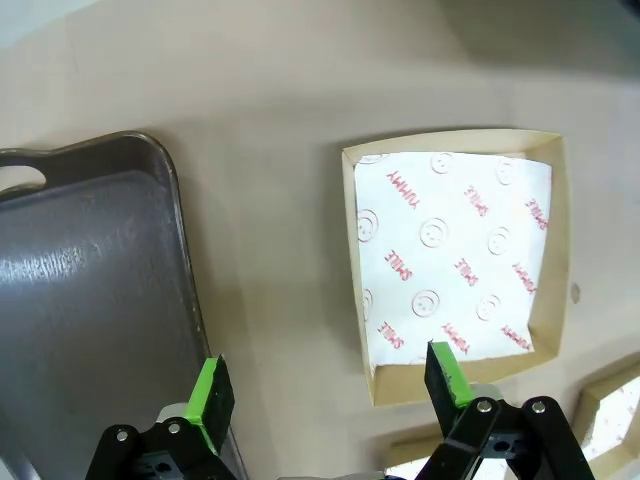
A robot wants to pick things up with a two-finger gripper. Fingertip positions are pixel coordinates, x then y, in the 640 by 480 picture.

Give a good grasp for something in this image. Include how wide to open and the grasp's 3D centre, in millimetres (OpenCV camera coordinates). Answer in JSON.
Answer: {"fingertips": [[530, 259], [574, 250]], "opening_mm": 41, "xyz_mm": [155, 6, 206]}

